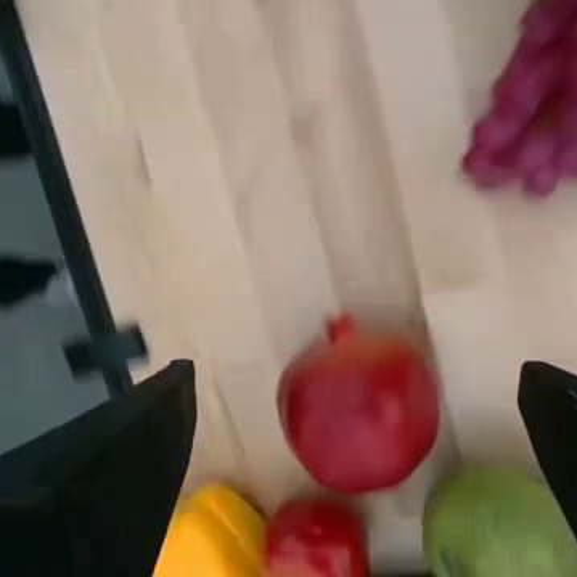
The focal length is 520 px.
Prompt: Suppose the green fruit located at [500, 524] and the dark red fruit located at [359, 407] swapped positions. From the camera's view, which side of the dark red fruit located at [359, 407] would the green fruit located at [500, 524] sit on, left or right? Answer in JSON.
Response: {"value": "left"}

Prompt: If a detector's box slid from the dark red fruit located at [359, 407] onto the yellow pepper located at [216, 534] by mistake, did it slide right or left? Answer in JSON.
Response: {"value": "left"}

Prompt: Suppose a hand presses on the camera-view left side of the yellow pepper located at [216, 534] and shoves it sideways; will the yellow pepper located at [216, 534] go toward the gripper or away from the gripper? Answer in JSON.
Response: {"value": "toward the gripper"}

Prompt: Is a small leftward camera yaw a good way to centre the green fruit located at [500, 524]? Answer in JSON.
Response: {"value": "no"}

